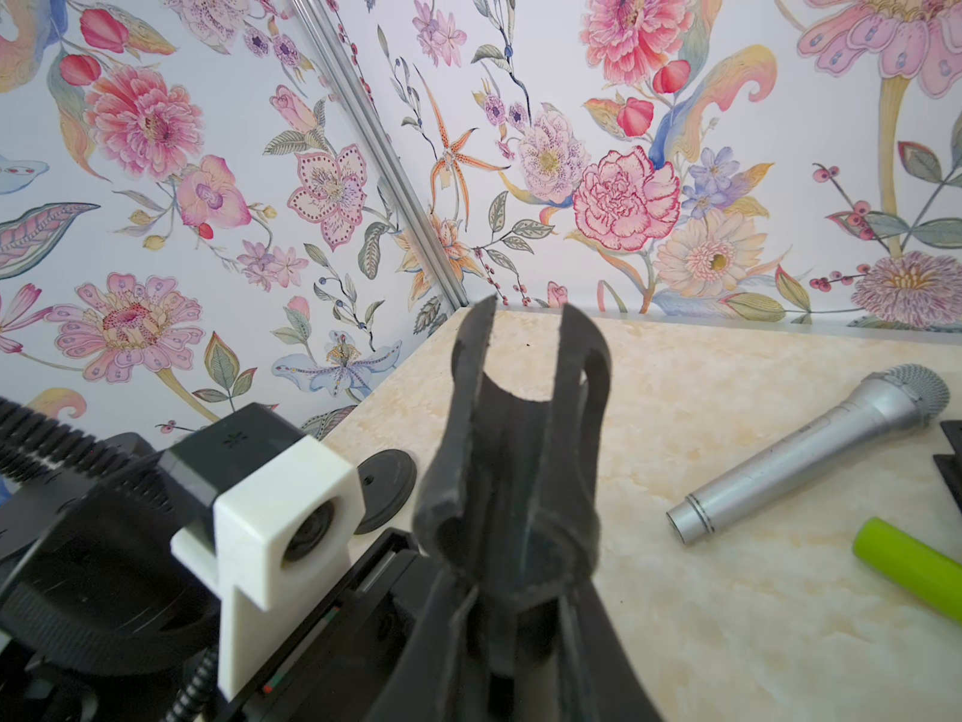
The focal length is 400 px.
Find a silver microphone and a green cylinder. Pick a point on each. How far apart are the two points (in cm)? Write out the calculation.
Silver microphone: pixel (898, 399), depth ~ 31.4 cm
Green cylinder: pixel (946, 585), depth ~ 23.9 cm
Gap in the image plane ~ 10.3 cm
Depth gap = 31.4 - 23.9 = 7.5 cm
Straight-line distance = sqrt(gap in the image plane**2 + depth gap**2) = sqrt(10.3**2 + 7.5**2) = 12.7 cm
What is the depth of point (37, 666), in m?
0.12
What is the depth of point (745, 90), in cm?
38.8
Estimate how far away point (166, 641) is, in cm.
14.3
